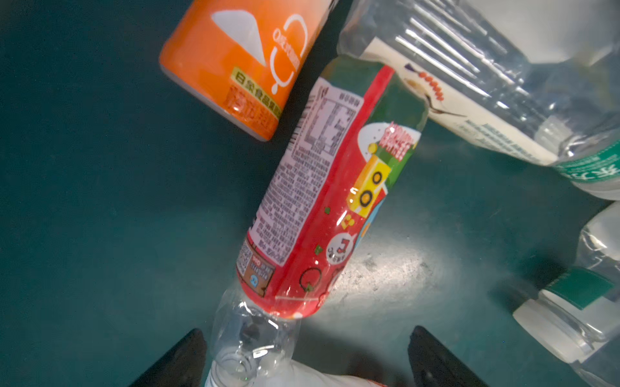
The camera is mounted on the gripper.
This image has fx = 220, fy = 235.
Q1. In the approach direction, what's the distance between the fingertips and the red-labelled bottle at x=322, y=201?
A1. Approx. 3.0 centimetres.

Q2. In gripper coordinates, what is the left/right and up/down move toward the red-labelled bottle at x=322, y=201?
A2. Right: 0.9 centimetres and up: 4.6 centimetres.

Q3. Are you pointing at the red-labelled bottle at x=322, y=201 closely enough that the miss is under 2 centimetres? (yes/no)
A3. No.

